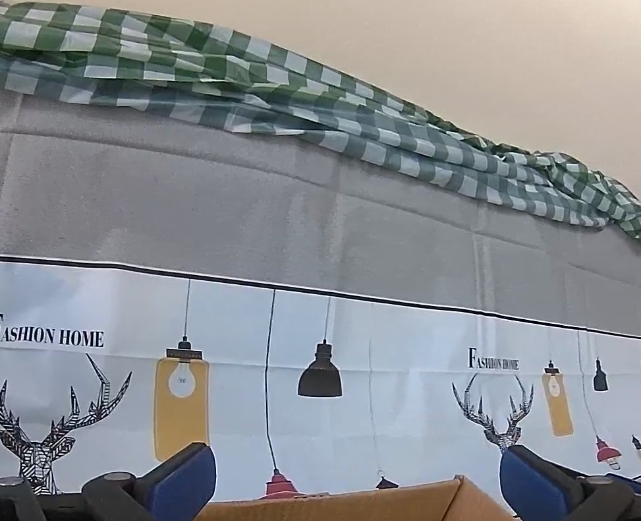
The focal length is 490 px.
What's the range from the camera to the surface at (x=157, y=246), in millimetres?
497 millimetres
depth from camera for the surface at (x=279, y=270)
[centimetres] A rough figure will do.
56 centimetres
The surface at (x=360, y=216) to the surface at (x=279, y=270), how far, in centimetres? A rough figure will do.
13 centimetres
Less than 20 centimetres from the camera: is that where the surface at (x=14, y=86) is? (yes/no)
no
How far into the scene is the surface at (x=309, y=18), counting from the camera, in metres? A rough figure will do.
0.71 metres
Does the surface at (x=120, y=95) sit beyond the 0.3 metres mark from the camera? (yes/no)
yes
